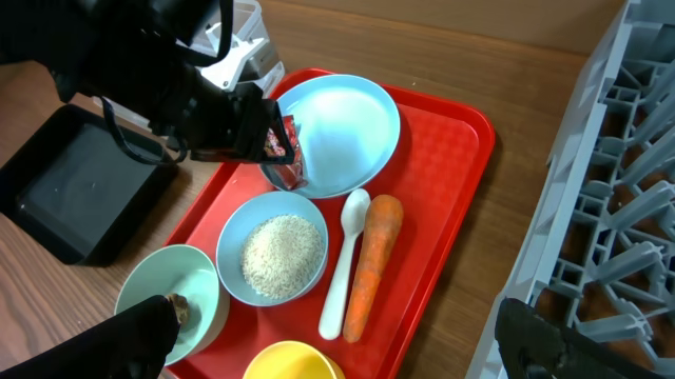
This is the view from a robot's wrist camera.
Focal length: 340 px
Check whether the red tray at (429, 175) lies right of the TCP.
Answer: Yes
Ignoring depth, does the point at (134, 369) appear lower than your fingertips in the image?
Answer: Yes
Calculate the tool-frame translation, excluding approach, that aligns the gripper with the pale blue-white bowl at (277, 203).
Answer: 6.4 cm left, then 10.1 cm down
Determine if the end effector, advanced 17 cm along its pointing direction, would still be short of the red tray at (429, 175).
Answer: Yes
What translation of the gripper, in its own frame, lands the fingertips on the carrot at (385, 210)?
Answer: 4.9 cm right, then 8.9 cm down, then 22.9 cm forward
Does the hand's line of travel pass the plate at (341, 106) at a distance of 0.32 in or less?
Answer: No
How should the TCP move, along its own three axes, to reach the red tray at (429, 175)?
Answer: 10.6 cm right, then 7.5 cm down, then 28.7 cm forward
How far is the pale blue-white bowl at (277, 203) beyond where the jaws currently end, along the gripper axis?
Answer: Around 26.6 cm
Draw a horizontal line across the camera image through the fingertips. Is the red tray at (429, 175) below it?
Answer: No
